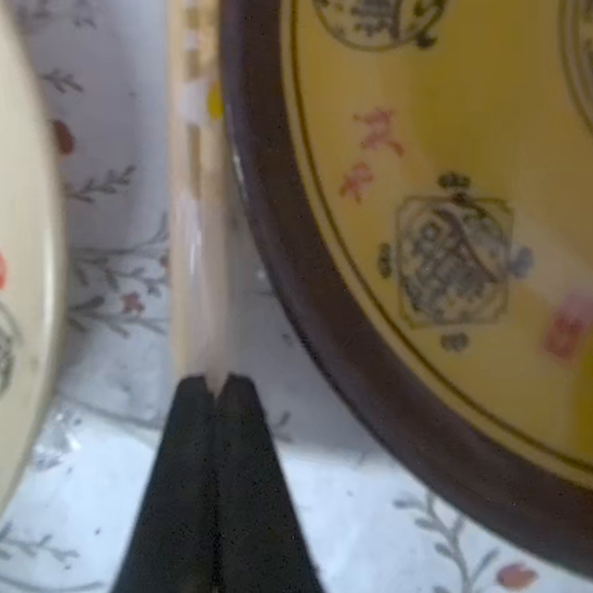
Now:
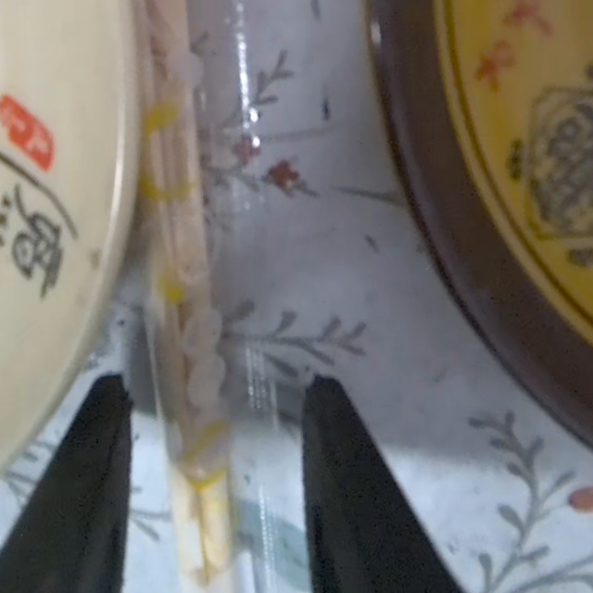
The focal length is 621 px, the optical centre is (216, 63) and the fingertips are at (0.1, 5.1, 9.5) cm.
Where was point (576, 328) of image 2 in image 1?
[455, 408]
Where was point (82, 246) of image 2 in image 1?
[26, 353]
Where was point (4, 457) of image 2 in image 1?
out of view
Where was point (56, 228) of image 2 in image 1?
[9, 339]
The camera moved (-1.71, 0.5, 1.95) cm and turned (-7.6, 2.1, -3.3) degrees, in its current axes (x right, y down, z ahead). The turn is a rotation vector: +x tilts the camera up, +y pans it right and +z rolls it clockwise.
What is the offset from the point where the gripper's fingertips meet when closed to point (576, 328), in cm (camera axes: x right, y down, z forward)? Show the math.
Match in image 1: (455, 408)
Lens distortion: small
Corrected for the turn = (455, 408) rotated by (7.6, -2.1, 3.3) degrees = (399, 315)
Parallax in x = 399 - 576 = -177 px
Pixels from centre = 399 - 216 = 183 px
Depth = (focal length * move right - pixels from centre * move ahead) / parallax = (621 * (-1.71) - 183 * 1.95) / (-177) = (-1061.91 - 356.85) / (-177) = -1418.76 / (-177) = 8.0 cm
Right of the camera: about 4.7 cm
Down from the camera: about 3.2 cm
From the fingertips = (right, down, depth) - fingertips = (4.7, 3.2, 8.0) - (0.1, 5.1, 9.5) = (4.6, -1.9, -1.5) cm
Between the fingers? no
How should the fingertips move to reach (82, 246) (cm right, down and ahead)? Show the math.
Match in image 1: (26, 353)
Lens distortion: small
Corrected for the turn = (26, 353) rotated by (7.6, -2.1, 3.3) degrees = (-3, 249)
Parallax in x = -3 - 82 = -85 px
Pixels from centre = -3 - 216 = -219 px
Depth = (focal length * move right - pixels from centre * move ahead) / parallax = (621 * (-1.71) - (-219) * 1.95) / (-85) = (-1061.91 - (-427.05)) / (-85) = -634.86 / (-85) = 7.5 cm
Right of the camera: about -1.6 cm
Down from the camera: about 2.0 cm
From the fingertips = (right, down, depth) - fingertips = (-1.6, 2.0, 7.5) - (0.1, 5.1, 9.5) = (-1.7, -3.1, -2.0) cm
Between the fingers? no
